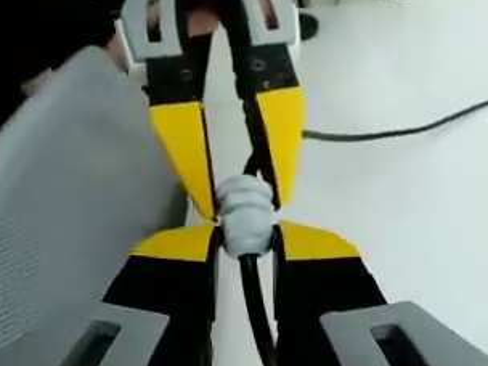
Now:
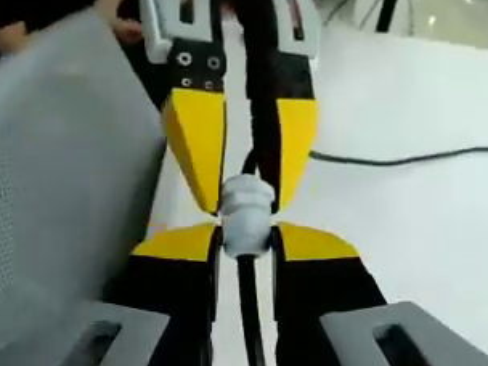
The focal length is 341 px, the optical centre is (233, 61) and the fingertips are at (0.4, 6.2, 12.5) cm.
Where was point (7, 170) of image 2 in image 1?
[39, 206]
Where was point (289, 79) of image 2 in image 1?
[268, 71]
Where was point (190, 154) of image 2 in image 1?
[176, 165]
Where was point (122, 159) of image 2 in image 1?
[156, 177]
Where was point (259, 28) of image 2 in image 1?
[234, 27]
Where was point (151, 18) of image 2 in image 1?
[124, 46]
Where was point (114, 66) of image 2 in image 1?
[125, 93]
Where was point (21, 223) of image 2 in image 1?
[61, 251]
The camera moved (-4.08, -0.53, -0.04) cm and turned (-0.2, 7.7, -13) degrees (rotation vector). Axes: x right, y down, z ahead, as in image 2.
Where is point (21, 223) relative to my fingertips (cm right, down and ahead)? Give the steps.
Same point in image 1: (61, 251)
Lens distortion: too large to triangulate
Depth by eye ≈ 19.5 cm
Right of the camera ≈ -15.6 cm
Down from the camera ≈ 12.1 cm
From the fingertips = (right, down, depth) − fingertips = (-15.6, 12.1, 19.5) − (0.4, 6.2, 12.5) = (-16.0, 5.9, 7.0) cm
Between the fingers? no
